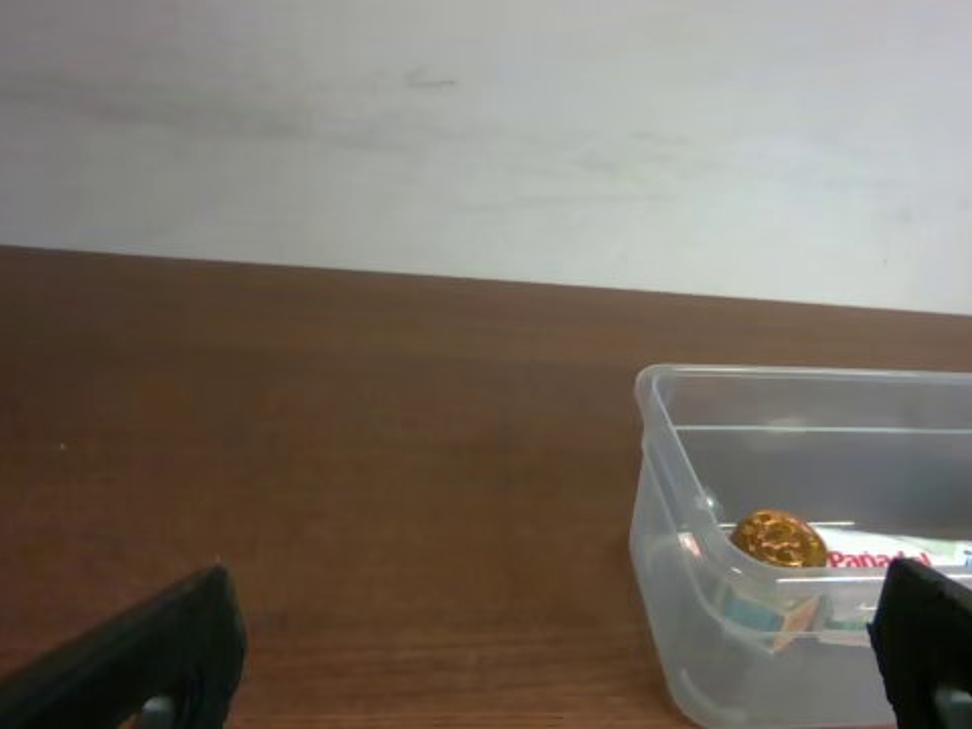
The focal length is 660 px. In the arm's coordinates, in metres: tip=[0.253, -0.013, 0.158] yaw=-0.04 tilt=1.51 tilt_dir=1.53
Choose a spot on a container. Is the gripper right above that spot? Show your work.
Container: pixel (920, 454)
Going straight down, the gripper lands: below the image
Error right in the image ≈ 0.213 m
Error up in the image ≈ 0.227 m
Image right, in the arm's axes = (cos(yaw), sin(yaw)) = (cos(-0.04), sin(-0.04)) = (0.999, -0.040)
Image up, in the arm's axes = (-sin(yaw), cos(yaw)) = (0.040, 0.999)
Move = error right × image right + error up × image up = 0.213 × (0.999, -0.040) + 0.227 × (0.040, 0.999) = (0.222, 0.218) m
Target = tip + move = (0.253, -0.013) + (0.222, 0.218) = (0.475, 0.205) m
Distance to move = √(0.222² + 0.218²) = 0.311 m
Lined up (within 0.02 m)? 0.311 ≥ 0.02, so no
